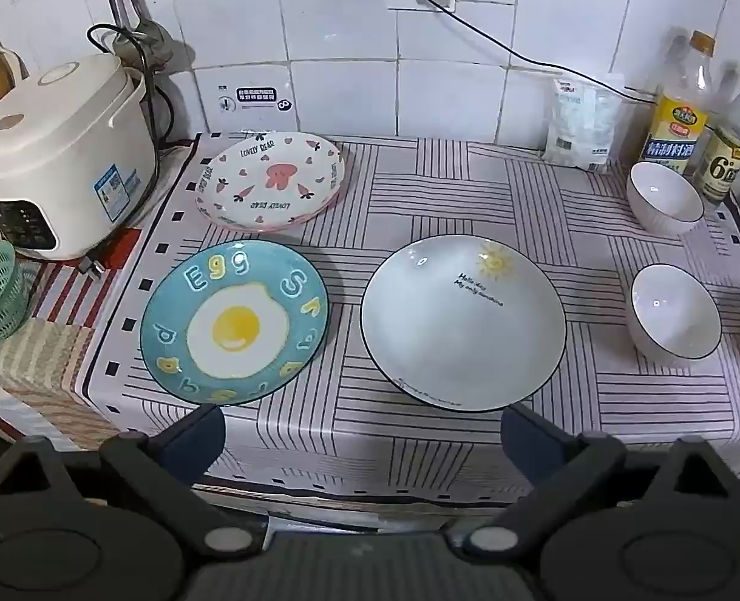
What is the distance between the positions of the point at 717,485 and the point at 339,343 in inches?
15.88

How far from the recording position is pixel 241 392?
1.343 ft

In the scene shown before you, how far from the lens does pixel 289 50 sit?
55.5cm

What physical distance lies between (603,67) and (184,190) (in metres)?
0.623

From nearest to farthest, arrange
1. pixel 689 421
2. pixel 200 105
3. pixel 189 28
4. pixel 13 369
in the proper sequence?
pixel 689 421, pixel 13 369, pixel 189 28, pixel 200 105

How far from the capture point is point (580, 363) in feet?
1.405

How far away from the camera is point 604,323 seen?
0.454m

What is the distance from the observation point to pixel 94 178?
0.467 meters

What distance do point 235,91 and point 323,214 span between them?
10.20 inches

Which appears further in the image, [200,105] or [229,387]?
[200,105]

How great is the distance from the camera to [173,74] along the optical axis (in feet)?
1.925

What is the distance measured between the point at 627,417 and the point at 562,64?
1.508 feet

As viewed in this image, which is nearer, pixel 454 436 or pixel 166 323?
pixel 454 436

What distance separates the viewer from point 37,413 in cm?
53.5

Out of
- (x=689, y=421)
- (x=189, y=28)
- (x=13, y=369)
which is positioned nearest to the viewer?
(x=689, y=421)

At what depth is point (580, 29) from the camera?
47.2cm

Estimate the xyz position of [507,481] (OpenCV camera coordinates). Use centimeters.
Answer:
(15.9, 20.8, 47.5)

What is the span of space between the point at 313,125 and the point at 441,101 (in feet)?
0.654

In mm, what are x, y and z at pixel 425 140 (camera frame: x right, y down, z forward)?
(82, -235, 634)

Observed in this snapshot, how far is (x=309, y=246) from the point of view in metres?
0.530

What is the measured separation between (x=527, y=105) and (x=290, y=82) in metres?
0.347

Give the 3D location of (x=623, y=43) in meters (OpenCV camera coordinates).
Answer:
(0.347, -0.348, 0.472)

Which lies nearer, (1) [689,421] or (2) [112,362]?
(1) [689,421]
